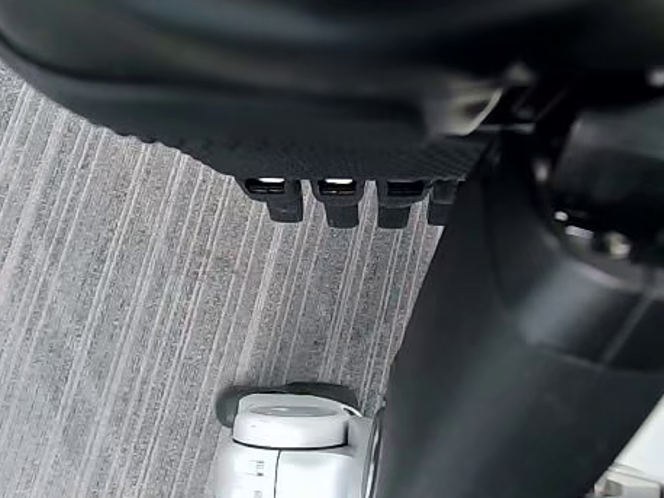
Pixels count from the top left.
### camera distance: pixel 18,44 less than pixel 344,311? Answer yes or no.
Yes.

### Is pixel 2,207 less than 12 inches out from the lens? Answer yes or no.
No.

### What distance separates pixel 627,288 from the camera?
1.9 inches.

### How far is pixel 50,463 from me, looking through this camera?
21.4 inches.

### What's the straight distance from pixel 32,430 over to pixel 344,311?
16.8 inches.

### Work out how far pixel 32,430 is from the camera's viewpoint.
21.6 inches.

